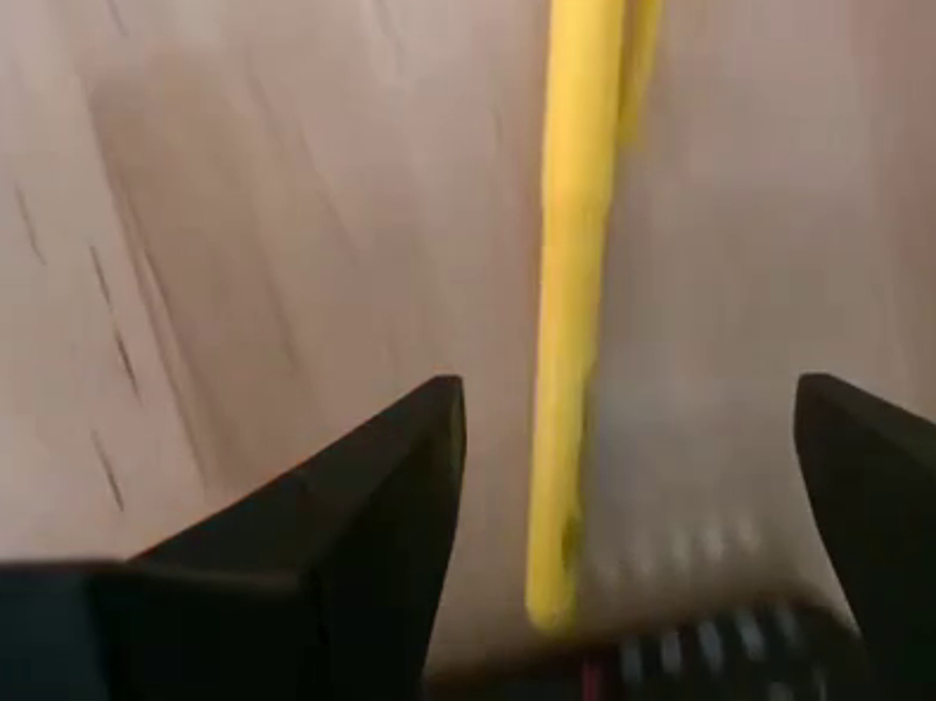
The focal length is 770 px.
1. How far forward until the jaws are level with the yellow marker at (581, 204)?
About 2.1 cm
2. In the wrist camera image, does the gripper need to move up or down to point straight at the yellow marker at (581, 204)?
Up
